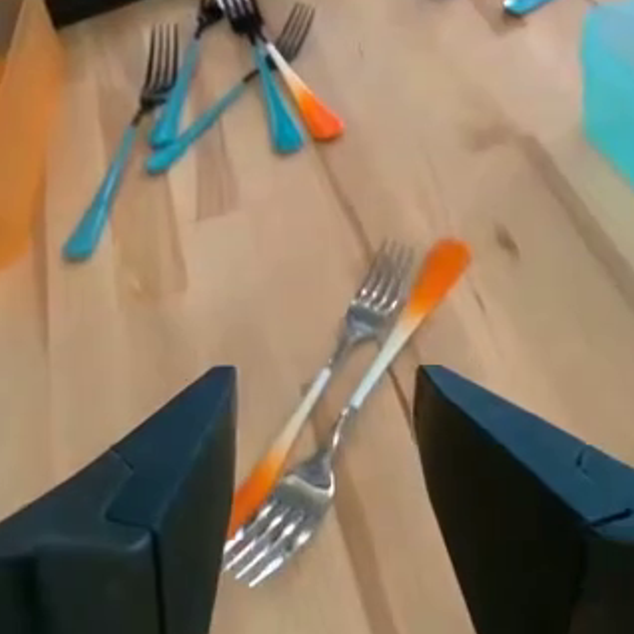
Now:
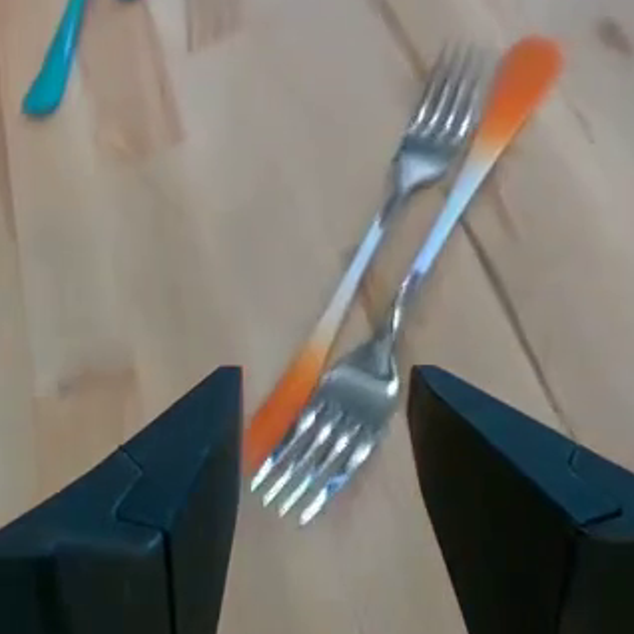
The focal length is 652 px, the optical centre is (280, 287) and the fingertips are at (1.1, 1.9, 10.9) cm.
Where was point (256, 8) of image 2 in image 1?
[251, 194]
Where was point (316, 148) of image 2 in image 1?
[286, 305]
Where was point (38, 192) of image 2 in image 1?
[69, 320]
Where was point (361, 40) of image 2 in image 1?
[327, 227]
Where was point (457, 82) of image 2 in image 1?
[394, 266]
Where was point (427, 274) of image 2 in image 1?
[360, 408]
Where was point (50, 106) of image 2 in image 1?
[85, 253]
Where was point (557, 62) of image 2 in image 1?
[466, 259]
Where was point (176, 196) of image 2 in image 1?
[177, 332]
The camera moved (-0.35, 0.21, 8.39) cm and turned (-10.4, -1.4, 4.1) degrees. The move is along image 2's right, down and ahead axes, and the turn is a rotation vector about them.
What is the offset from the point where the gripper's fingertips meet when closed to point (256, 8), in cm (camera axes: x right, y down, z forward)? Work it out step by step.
Match in image 1: (251, 194)
Lens distortion: small
Without the rotation = (251, 194) rotated by (10.4, 1.4, -4.1) degrees = (255, 71)
Disparity in y = 71 - 8 = 63 px
Pixels from centre = 71 - 287 = -216 px
Depth = (focal length * move down - pixels from centre * move ahead) / disparity = (652 * 0.21 - (-216) * 8.39) / 63 = (136.92 - (-1812.24)) / 63 = 1949.16 / 63 = 30.9 cm
Right of the camera = (x - centre x) * depth / focal length = (256 - 280) * 30.9 / 652 = -1.1 cm
Down from the camera = (y - centre y) * depth / focal length = (8 - 287) * 30.9 / 652 = -13.2 cm
Offset = (right, down, depth) - fingertips = (-1.1, -13.2, 30.9) - (1.1, 1.9, 10.9) = (-2.2, -15.1, 20.0) cm
Would closing now pinch that exact spot? no
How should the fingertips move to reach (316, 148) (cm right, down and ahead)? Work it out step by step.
Match in image 1: (286, 305)
Lens distortion: small
Without the rotation = (286, 305) rotated by (10.4, 1.4, -4.1) degrees = (299, 185)
Disparity in y = 185 - 148 = 37 px
Pixels from centre = 185 - 287 = -102 px
Depth = (focal length * move down - pixels from centre * move ahead) / disparity = (652 * 0.21 - (-102) * 8.39) / 37 = (136.92 - (-855.78)) / 37 = 992.7 / 37 = 26.8 cm
Right of the camera = (x - centre x) * depth / focal length = (316 - 280) * 26.8 / 652 = 1.5 cm
Down from the camera = (y - centre y) * depth / focal length = (148 - 287) * 26.8 / 652 = -5.7 cm
Offset = (right, down, depth) - fingertips = (1.5, -5.7, 26.8) - (1.1, 1.9, 10.9) = (0.4, -7.6, 15.9) cm
Would closing now pinch that exact spot? no
